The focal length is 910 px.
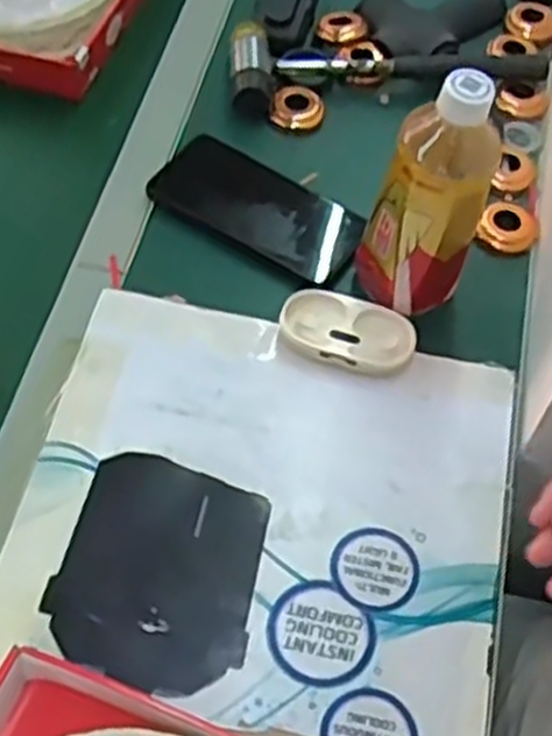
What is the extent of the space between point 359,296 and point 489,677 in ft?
0.886

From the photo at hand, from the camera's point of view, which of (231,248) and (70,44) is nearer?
(231,248)

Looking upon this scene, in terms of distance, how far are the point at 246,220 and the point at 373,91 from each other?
18.9cm

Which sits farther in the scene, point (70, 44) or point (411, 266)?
point (70, 44)

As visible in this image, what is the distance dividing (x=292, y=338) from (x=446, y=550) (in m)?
0.172

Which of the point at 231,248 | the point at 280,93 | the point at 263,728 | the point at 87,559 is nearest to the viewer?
the point at 263,728

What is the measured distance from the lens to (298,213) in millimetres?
672

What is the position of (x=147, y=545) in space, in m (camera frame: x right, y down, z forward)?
(-0.079, 0.108, 0.550)

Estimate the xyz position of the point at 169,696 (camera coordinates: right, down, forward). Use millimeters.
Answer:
(-60, 184, 500)

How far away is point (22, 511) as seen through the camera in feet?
1.816

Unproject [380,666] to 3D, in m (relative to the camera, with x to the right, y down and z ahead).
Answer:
(0.060, 0.172, 0.516)

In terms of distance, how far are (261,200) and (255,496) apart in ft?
0.744

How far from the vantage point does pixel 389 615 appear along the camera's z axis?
0.533 metres

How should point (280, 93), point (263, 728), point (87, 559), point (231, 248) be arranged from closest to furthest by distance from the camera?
point (263, 728), point (87, 559), point (231, 248), point (280, 93)

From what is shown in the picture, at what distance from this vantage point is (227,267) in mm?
665

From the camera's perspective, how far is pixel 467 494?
0.575 m

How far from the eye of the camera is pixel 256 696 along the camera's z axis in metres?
0.503

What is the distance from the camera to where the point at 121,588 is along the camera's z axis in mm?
533

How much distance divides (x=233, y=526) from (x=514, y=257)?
296 millimetres

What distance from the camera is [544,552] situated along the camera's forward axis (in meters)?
0.435

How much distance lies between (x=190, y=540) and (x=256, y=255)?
21.5 cm

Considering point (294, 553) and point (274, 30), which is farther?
point (274, 30)

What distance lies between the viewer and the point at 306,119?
0.730 m
